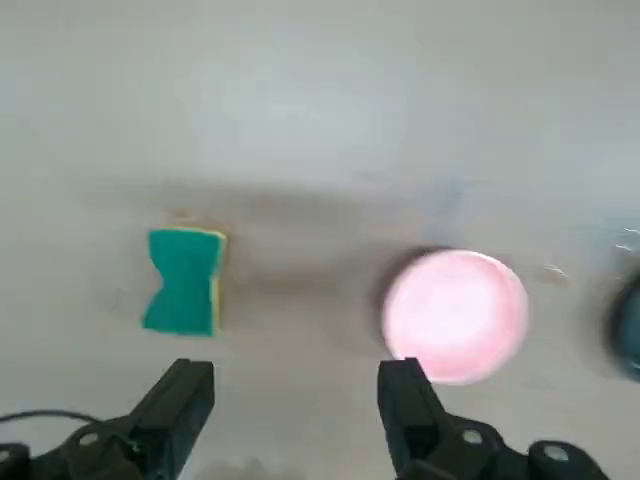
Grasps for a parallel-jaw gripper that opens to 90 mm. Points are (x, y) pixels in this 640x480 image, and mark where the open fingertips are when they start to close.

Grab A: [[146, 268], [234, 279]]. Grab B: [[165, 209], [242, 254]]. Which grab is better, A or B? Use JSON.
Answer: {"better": "A", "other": "slips"}

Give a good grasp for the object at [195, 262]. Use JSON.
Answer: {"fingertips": [[154, 272], [229, 281]]}

